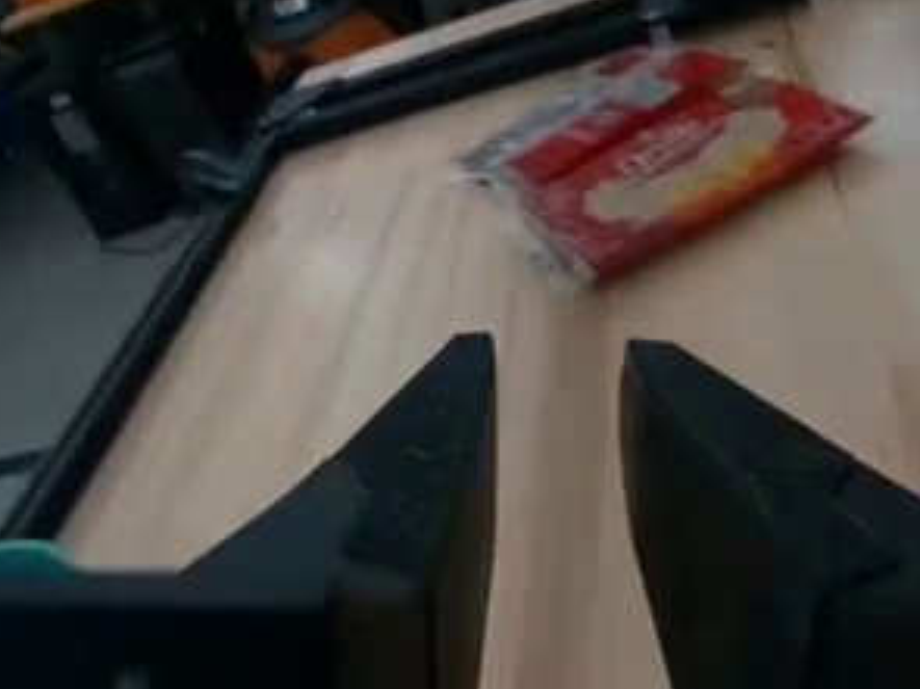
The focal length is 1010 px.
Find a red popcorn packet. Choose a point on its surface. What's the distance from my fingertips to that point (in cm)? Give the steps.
Where the fingertips would meet: pixel (574, 388), depth ≈ 11.0 cm
Red popcorn packet: pixel (762, 129), depth ≈ 52.7 cm
Forward = object depth − fingertip depth = 52.7 − 11.0 = 41.7 cm
Right of the fingertips ≈ 13.7 cm
Down from the fingertips ≈ -6.2 cm
Straight-line distance = √(forward² + right² + down²) = √(41.7² + 13.7² + (-6.2)²) = 44.3 cm
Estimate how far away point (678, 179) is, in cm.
51.6
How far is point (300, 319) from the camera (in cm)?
57.1
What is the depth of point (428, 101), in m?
0.766
